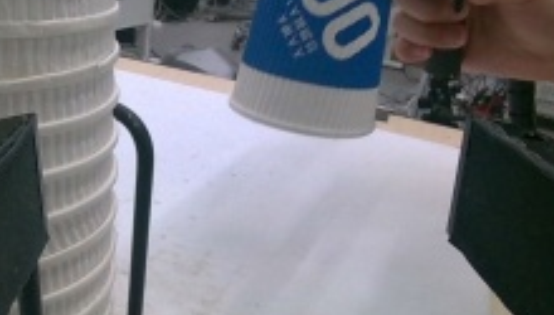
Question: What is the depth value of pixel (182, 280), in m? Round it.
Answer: Roughly 0.32 m.

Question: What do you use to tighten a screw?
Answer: A screwdriver

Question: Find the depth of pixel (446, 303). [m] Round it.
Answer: 0.34 m, roughly.

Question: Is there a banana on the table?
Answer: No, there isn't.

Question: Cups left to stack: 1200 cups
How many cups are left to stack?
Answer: There are 1200 cups left to stack.

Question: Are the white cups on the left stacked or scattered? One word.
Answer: Stacked

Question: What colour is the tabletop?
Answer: Mostly white

